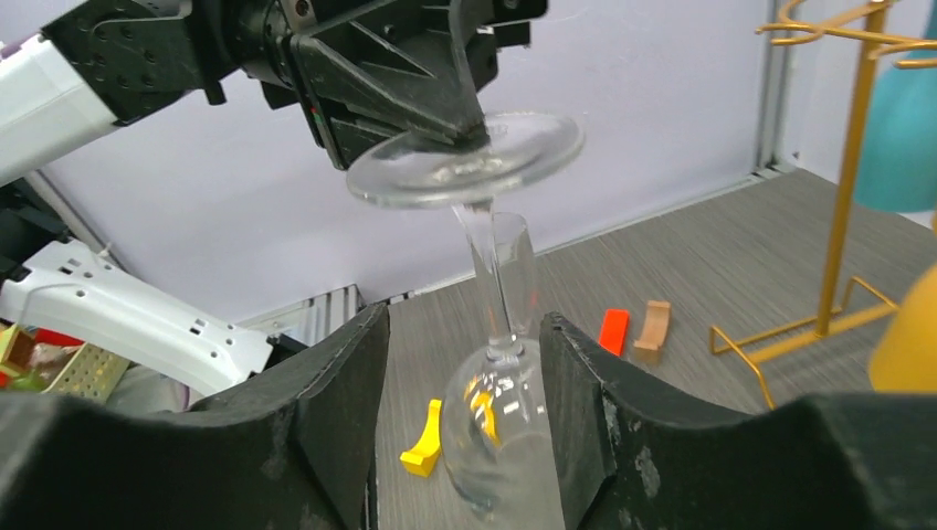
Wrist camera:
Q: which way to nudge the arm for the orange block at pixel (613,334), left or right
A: Right
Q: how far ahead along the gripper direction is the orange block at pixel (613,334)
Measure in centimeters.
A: 20.8 centimeters
